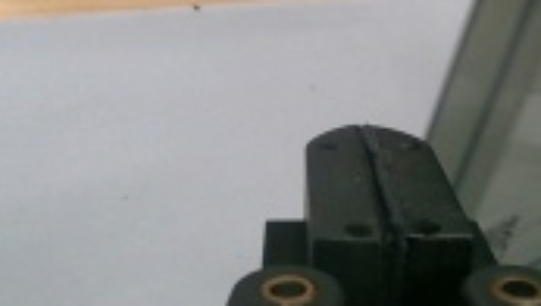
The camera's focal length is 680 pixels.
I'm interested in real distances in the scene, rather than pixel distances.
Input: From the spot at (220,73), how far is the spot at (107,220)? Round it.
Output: Around 8 cm.
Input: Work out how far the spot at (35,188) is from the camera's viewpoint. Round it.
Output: About 19 cm.
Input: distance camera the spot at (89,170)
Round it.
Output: It's about 20 cm away.
